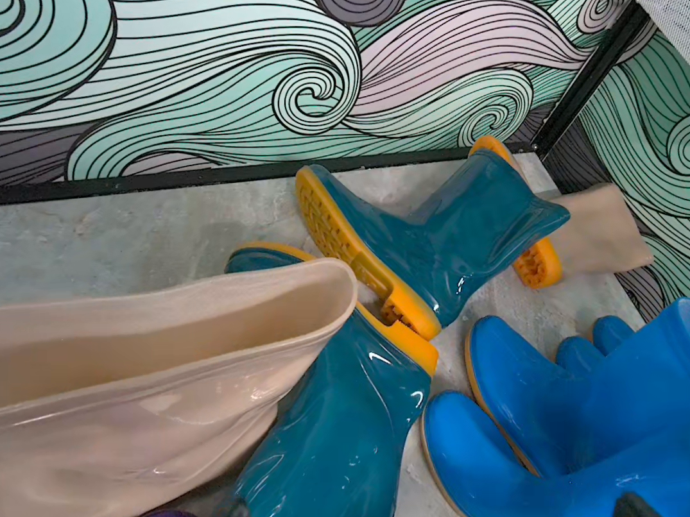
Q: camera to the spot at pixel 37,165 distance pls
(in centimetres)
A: About 53.8 cm
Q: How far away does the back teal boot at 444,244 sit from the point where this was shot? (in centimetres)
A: About 51.7 cm
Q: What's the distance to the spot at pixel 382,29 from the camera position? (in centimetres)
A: About 53.1 cm
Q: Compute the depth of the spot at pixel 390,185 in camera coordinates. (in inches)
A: About 25.5 in
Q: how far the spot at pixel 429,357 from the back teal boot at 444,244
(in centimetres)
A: About 13.5 cm
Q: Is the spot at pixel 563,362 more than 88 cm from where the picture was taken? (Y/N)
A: N
